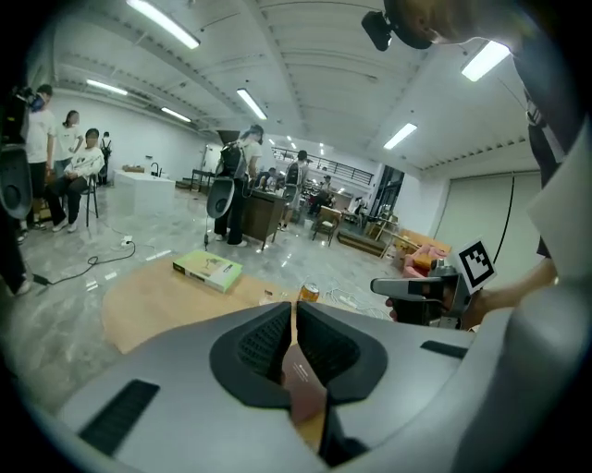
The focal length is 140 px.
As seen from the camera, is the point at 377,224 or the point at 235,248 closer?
the point at 235,248

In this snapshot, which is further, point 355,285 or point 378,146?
point 378,146

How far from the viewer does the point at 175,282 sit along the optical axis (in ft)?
1.323

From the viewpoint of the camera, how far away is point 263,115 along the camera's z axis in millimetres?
2986

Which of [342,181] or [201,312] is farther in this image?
[342,181]

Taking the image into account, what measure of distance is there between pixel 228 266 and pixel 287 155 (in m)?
5.131

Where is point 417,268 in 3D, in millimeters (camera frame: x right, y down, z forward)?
(1817, 522, 1641)

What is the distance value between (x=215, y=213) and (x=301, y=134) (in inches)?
160.82

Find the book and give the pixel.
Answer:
[301, 383]

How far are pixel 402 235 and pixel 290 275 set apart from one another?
4.269 metres

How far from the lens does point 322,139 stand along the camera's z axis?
3.908m

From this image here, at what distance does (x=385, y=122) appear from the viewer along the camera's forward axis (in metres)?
2.148

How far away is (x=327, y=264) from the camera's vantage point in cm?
221.7

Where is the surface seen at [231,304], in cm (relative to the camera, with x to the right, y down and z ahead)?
(-21.3, 24.2, 41.9)

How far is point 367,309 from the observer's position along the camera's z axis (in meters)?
1.343

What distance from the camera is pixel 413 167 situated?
3506 mm

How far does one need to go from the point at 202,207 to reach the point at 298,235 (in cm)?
249.9

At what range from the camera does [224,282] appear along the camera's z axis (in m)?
0.465
